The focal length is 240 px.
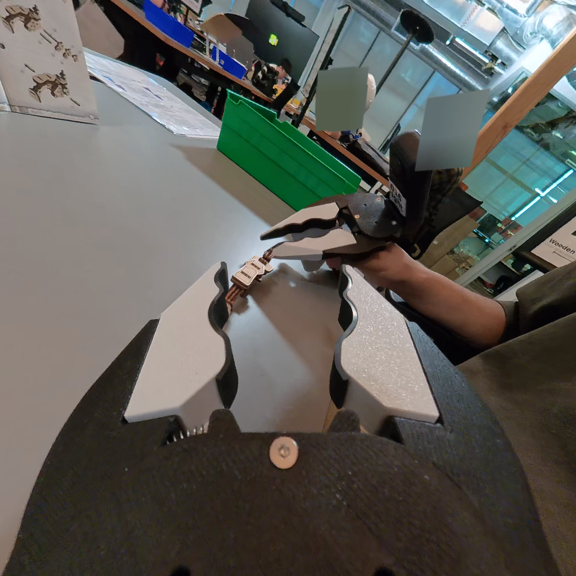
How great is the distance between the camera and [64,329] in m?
0.140

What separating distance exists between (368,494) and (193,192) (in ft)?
1.183

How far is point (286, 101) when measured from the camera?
3.094 m

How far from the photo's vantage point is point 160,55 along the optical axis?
2085 mm

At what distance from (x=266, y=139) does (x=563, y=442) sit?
53.2 cm

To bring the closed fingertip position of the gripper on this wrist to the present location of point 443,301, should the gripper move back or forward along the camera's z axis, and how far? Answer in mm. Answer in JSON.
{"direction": "forward", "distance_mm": 193}

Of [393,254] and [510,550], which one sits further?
[393,254]

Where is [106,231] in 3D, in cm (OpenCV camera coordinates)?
(-15.5, -4.8, 20.6)

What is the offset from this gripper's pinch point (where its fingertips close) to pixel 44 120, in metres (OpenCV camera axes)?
(-0.270, -0.172, 0.115)

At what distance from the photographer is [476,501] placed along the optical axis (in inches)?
1.83

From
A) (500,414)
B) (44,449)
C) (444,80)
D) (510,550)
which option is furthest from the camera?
(444,80)

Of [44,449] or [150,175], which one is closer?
[44,449]

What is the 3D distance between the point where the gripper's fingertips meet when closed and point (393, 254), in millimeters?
216

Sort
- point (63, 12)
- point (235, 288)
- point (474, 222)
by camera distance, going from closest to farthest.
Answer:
1. point (235, 288)
2. point (63, 12)
3. point (474, 222)

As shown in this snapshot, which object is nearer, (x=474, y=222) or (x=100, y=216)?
(x=100, y=216)

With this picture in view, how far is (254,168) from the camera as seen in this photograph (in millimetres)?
487

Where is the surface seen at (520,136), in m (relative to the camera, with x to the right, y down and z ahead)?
(4.308, -2.803, 4.475)

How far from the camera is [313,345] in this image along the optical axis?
242mm

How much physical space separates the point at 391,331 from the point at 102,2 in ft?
10.056

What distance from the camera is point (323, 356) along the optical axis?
23.9cm

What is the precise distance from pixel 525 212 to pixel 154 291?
6.648 metres

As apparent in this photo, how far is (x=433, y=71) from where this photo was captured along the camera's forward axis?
4880 mm

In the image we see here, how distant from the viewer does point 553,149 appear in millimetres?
4202

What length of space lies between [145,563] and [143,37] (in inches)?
112.48

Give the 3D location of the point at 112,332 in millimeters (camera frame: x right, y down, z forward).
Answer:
(-111, 28, 153)

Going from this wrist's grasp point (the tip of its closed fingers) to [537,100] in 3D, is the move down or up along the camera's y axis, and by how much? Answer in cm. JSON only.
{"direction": "up", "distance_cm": 149.7}

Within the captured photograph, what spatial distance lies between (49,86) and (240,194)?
0.241 meters
